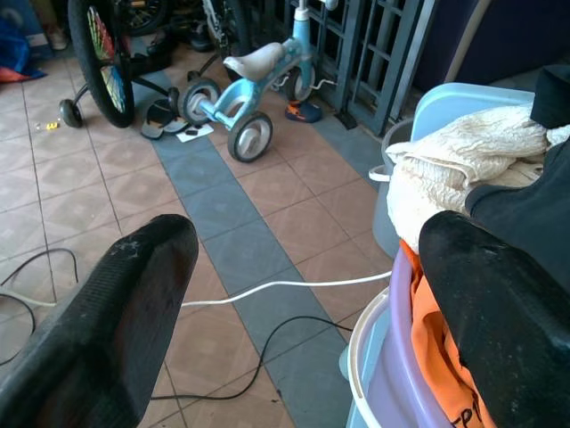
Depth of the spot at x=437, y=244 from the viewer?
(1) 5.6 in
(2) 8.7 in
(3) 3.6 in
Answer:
3
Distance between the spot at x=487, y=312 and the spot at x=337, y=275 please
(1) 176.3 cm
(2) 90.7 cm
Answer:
2
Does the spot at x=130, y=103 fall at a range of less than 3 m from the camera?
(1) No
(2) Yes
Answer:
2
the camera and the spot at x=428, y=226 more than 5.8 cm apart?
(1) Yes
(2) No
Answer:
1
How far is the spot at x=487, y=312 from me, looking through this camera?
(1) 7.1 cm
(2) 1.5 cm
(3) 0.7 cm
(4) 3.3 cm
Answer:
1
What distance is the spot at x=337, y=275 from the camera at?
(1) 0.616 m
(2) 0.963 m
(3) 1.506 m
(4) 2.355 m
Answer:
2
